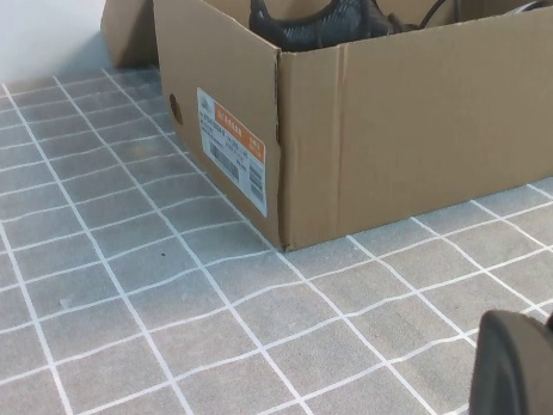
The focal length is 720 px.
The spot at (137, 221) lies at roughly 47.7 cm from the camera.
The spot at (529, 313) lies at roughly 39.0 cm from the camera.
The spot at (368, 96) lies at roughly 40.7 cm from the camera.
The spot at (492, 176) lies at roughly 48.6 cm from the camera.
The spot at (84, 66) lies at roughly 72.2 cm from the camera.
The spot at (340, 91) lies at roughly 39.7 cm from the camera.
